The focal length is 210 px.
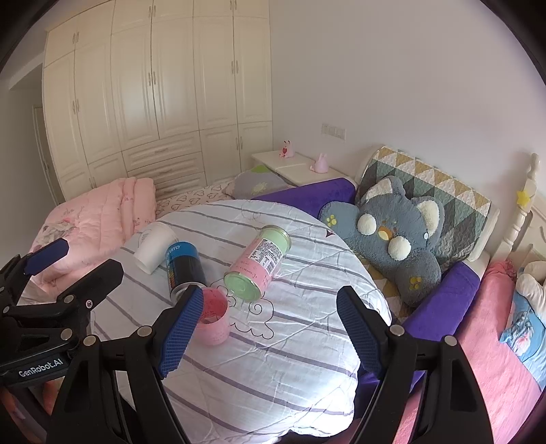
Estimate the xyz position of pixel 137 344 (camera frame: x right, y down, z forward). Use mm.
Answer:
(-51, 43, 62)

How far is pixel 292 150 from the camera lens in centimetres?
174.8

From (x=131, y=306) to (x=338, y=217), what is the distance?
0.85 meters

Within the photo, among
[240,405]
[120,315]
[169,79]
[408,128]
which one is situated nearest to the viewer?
[240,405]

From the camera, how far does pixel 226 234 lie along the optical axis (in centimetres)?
48.5

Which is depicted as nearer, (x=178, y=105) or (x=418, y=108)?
(x=418, y=108)

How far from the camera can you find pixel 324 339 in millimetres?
274

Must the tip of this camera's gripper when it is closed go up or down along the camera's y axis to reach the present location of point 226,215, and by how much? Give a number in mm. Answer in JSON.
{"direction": "up", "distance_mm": 86}

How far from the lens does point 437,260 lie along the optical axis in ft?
2.11

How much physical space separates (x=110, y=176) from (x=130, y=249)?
5.824 ft

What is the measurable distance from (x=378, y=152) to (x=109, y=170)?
222.5cm

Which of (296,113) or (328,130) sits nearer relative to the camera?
(328,130)

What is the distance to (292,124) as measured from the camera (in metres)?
1.76

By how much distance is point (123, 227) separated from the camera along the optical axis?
0.88 m

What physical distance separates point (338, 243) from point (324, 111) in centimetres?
133.8

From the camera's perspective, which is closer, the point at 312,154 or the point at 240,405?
the point at 240,405

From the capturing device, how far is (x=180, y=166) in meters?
1.90

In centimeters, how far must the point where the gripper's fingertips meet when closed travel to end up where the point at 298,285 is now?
24.3

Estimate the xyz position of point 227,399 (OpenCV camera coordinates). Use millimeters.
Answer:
(-53, 209, 202)

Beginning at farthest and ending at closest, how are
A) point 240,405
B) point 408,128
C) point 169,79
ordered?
point 169,79
point 408,128
point 240,405

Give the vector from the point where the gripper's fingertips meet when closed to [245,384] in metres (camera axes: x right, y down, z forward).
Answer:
(-0.031, 0.157, 0.092)

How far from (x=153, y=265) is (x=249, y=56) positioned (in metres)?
2.17

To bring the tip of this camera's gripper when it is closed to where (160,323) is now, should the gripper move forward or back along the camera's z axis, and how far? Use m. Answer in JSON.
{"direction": "back", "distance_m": 0.053}

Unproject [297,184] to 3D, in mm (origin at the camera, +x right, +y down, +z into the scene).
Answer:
(180, -317, 1325)

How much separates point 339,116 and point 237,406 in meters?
1.58

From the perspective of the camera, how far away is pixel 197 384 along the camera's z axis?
0.22 m

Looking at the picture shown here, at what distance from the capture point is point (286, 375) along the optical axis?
0.759 ft
